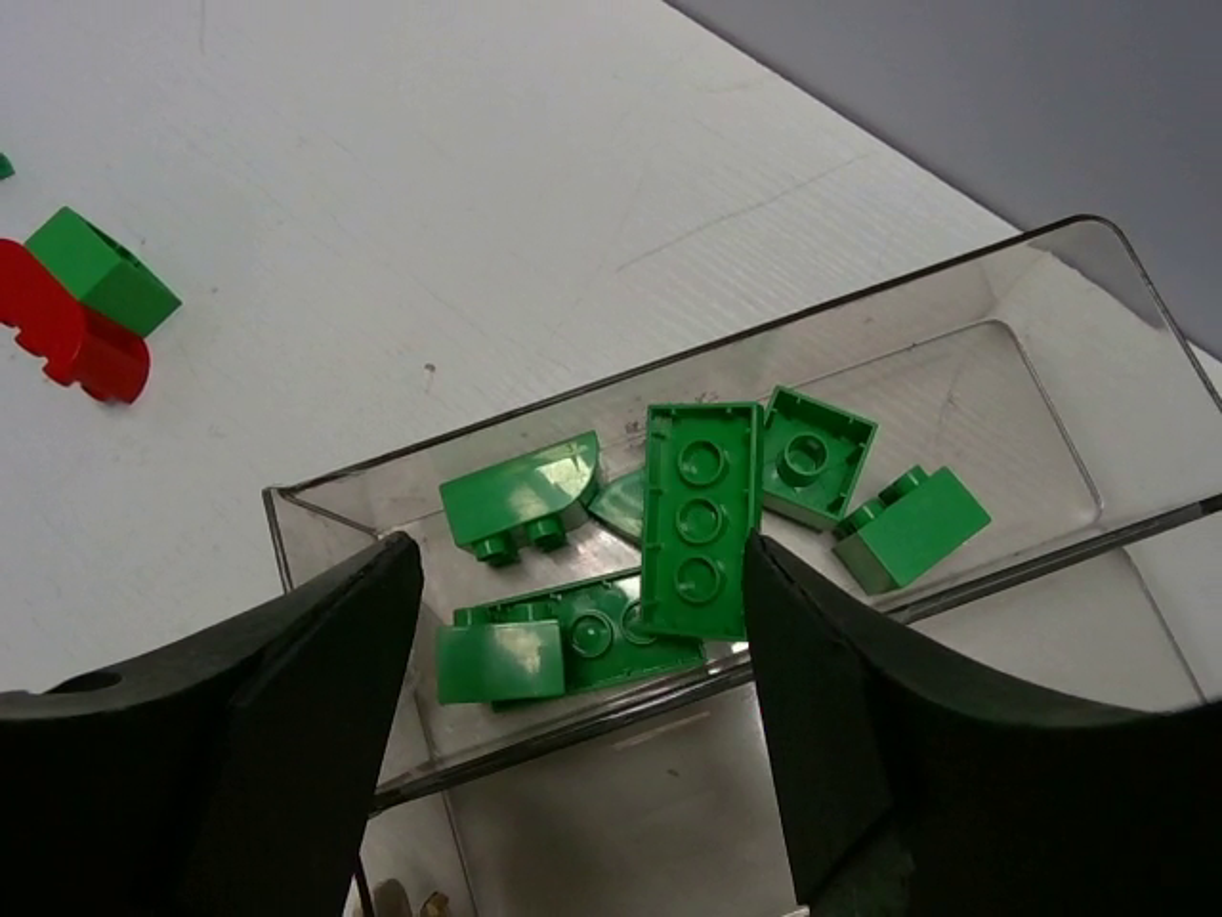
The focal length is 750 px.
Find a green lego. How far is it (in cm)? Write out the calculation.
Position in the image: (923, 516)
Endpoints: (850, 572), (963, 485)
Apparent span = √((963 - 850)² + (572 - 485)²) = 143 px
Physical span ≈ 4.1 cm
Distance from the camera = focal length × physical span / apparent span = 750 × 4.1 / 143 = 21.5 cm
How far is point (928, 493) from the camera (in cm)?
20.2
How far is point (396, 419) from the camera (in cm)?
25.5
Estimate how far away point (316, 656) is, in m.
0.098
